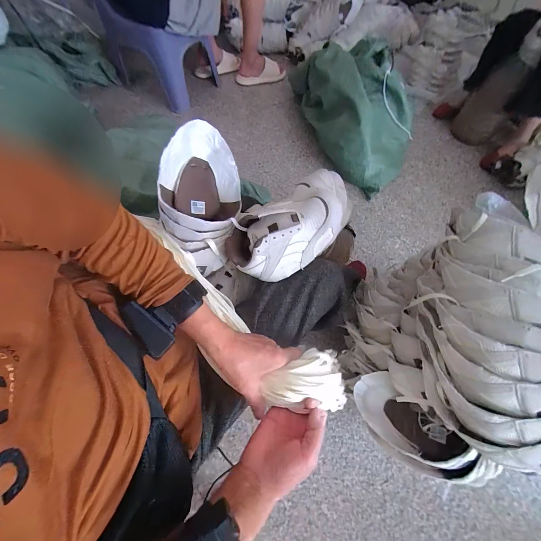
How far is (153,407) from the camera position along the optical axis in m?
0.290

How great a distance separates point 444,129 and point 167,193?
1438mm

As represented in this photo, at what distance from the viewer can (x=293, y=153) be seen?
1137 mm

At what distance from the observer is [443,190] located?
1092 millimetres

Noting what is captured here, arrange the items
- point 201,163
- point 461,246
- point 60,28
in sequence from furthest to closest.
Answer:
1. point 60,28
2. point 201,163
3. point 461,246

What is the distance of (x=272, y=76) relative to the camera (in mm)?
1290

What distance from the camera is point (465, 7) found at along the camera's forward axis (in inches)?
59.47

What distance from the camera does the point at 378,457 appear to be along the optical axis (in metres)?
0.691

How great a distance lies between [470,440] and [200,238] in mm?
520

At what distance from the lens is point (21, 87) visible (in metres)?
0.845

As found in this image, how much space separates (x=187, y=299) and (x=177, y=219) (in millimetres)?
199

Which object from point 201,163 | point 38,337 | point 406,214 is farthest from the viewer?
point 406,214

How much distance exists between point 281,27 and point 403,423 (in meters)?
1.812

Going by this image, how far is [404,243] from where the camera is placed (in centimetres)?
96.6

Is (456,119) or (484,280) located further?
(456,119)

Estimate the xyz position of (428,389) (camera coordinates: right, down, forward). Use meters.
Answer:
(0.272, 0.204, 0.425)

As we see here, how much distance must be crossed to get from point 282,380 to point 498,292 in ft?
1.068

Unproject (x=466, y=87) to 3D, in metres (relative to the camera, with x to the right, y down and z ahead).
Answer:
(0.916, -0.855, 1.156)

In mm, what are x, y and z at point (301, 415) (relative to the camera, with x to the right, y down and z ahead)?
(41, 194, 330)

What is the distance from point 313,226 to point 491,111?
50.17 inches

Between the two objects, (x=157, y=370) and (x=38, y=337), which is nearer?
(x=38, y=337)

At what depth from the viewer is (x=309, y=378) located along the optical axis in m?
0.335

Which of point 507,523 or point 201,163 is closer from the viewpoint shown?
point 201,163
